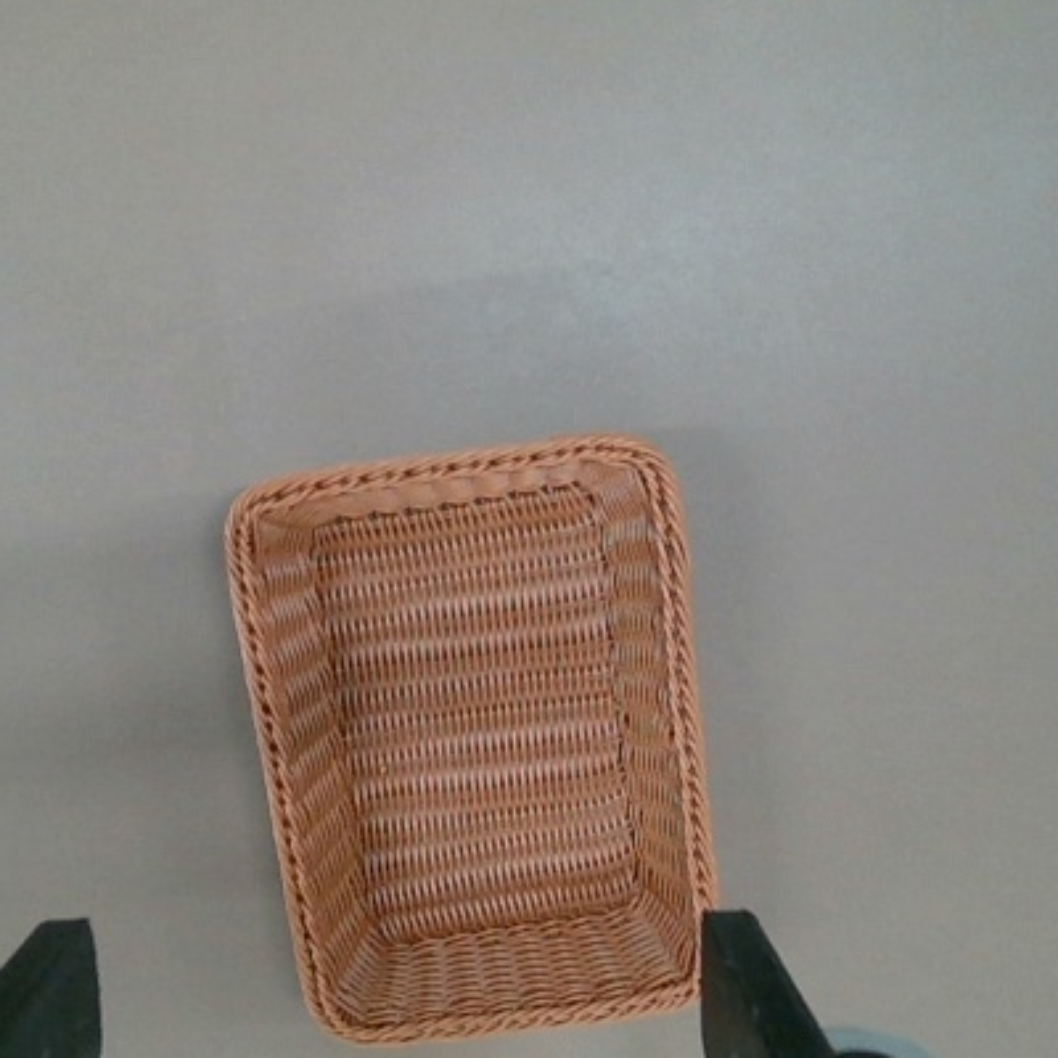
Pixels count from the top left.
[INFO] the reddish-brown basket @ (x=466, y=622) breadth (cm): 24.1
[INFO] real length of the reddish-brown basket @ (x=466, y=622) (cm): 33.8
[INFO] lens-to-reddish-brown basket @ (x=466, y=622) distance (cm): 61.2
